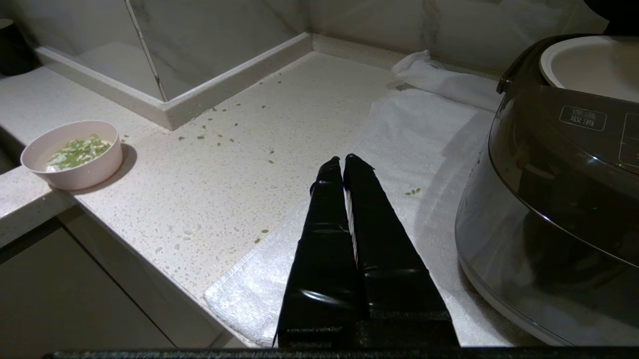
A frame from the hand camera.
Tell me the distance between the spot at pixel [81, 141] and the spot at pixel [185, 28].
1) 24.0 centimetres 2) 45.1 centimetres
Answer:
1) 24.0 centimetres
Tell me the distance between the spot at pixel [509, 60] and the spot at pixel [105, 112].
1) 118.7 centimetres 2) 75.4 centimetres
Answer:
2) 75.4 centimetres
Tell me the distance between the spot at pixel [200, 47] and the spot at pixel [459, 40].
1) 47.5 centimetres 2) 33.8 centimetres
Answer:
1) 47.5 centimetres
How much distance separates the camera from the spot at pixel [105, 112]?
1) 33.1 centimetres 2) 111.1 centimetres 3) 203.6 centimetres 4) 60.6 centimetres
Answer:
4) 60.6 centimetres
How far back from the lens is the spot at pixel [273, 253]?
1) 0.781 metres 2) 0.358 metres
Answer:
2) 0.358 metres
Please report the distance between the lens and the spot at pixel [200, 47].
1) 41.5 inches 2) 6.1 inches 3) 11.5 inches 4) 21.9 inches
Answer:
4) 21.9 inches
